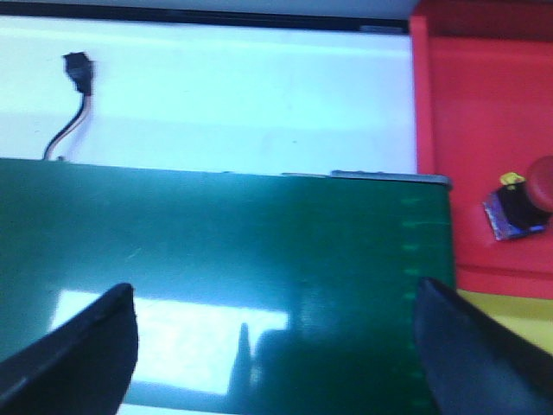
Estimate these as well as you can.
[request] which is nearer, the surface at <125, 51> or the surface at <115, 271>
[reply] surface at <115, 271>
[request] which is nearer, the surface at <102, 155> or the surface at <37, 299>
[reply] surface at <37, 299>
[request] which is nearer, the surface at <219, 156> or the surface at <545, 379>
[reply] surface at <545, 379>
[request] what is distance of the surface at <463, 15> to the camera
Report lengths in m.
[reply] 0.367
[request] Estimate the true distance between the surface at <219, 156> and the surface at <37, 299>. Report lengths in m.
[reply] 0.173
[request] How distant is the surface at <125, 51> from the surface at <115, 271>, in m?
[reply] 0.235
